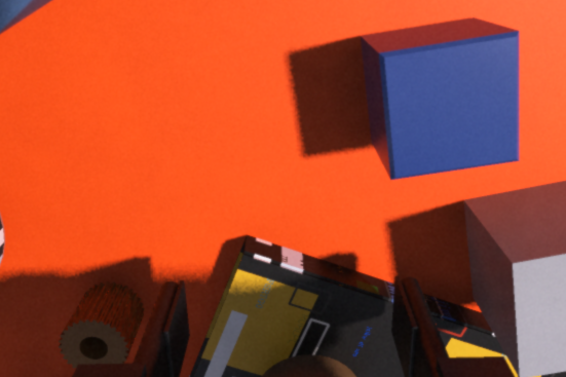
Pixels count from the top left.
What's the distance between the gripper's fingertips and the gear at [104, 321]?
6.1 cm
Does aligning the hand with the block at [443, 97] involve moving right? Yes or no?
yes
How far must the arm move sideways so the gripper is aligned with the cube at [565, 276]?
right 7.5 cm
